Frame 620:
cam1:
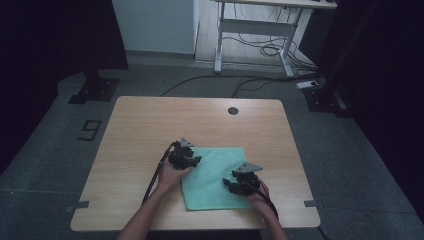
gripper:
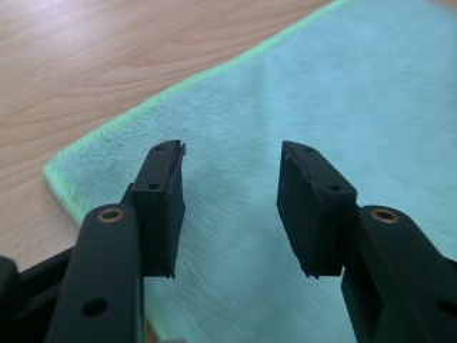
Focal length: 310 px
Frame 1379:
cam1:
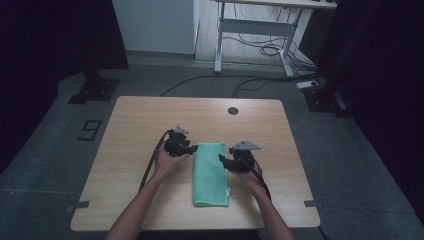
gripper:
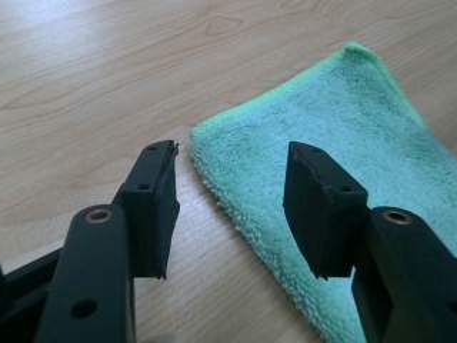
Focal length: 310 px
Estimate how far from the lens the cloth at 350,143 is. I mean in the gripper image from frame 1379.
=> About 0.172 metres
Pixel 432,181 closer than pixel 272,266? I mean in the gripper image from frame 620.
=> No
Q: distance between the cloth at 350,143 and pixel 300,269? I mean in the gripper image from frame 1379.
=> About 0.077 metres
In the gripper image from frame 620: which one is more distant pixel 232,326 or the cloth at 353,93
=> The cloth at 353,93
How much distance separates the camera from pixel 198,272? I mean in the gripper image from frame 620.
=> About 0.113 metres
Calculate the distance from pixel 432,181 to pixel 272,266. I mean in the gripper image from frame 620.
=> About 0.089 metres
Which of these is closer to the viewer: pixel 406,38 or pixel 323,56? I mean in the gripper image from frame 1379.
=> Pixel 323,56
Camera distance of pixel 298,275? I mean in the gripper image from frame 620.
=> About 0.118 metres
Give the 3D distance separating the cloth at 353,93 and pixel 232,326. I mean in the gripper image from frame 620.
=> About 0.127 metres
